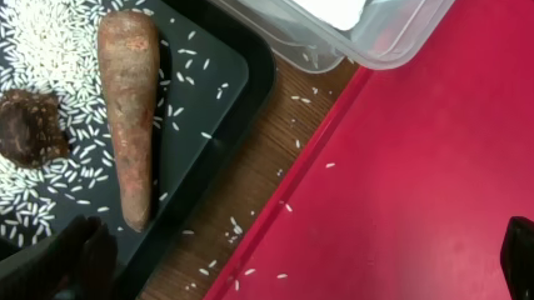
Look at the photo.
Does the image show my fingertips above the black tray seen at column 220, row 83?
No.
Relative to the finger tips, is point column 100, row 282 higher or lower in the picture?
Point column 100, row 282 is lower in the picture.
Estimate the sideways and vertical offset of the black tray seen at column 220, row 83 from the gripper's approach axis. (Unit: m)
You'd move 0.055 m to the left and 0.034 m down.
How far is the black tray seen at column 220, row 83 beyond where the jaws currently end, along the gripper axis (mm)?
163 mm ahead.
